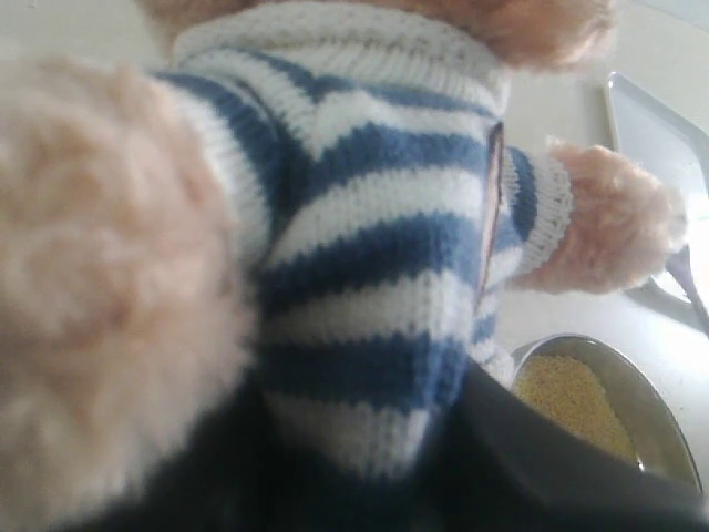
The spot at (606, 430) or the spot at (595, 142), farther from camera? The spot at (595, 142)
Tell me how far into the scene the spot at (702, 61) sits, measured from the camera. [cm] 77.0 cm
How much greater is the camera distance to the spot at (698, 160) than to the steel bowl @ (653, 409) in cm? 32.6 cm
